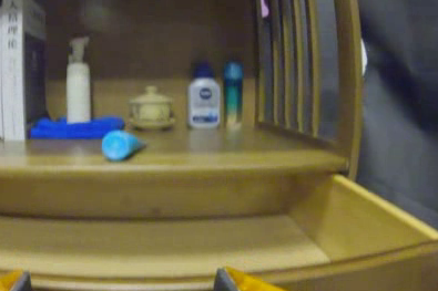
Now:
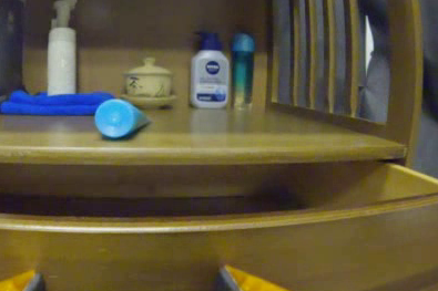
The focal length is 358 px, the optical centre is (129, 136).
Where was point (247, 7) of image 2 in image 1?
[238, 36]
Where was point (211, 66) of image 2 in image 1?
[204, 93]
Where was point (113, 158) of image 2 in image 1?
[118, 175]
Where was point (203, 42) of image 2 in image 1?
[197, 72]
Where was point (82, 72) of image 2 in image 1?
[96, 100]
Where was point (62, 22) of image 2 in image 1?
[78, 58]
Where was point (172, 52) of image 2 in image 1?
[172, 80]
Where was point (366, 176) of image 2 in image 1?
[318, 184]
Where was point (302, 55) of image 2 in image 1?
[280, 81]
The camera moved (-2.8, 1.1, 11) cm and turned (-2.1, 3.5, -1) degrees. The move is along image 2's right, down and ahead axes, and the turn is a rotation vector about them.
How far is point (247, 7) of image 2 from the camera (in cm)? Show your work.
Match in image 1: (238, 36)
Lens distortion: too large to triangulate
Depth by eye ~ 56.9 cm
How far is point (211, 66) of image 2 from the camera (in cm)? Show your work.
Match in image 1: (204, 93)
Lens distortion: too large to triangulate
Depth by eye ~ 54.9 cm
